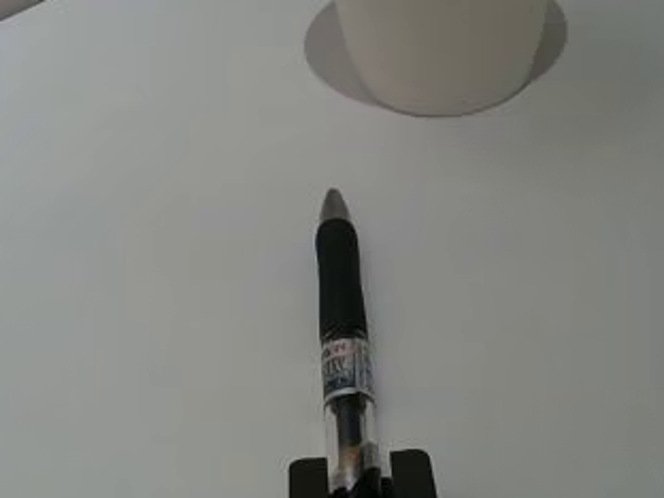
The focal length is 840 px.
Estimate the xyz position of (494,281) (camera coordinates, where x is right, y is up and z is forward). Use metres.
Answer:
(0.043, -0.009, 0.222)

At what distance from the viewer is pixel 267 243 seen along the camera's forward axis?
243mm

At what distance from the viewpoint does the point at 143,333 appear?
226 millimetres

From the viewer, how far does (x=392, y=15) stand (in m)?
0.237

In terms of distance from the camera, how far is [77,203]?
264mm

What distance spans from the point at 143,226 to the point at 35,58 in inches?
4.37

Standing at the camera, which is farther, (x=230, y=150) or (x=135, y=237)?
(x=230, y=150)

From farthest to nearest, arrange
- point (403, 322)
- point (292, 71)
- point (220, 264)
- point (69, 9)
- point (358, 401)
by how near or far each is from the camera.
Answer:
point (69, 9)
point (292, 71)
point (220, 264)
point (403, 322)
point (358, 401)

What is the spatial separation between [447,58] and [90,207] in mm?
119

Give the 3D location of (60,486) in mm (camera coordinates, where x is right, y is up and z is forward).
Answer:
(-64, -56, 199)

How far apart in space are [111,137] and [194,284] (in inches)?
3.04

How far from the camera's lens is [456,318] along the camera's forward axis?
0.710 feet

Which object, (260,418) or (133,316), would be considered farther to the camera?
(133,316)

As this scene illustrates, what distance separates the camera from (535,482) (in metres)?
0.184

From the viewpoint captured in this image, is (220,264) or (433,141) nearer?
(220,264)

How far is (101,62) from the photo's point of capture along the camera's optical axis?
314 millimetres

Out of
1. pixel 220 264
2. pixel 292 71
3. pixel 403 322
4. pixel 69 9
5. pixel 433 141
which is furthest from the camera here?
pixel 69 9

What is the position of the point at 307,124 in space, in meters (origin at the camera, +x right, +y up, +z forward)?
(-0.008, 0.041, 0.277)

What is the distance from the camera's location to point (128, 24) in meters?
0.330

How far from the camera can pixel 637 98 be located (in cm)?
26.4

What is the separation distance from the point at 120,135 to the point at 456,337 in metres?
0.140

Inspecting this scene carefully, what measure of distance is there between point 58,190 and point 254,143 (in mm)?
65

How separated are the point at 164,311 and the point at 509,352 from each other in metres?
0.093
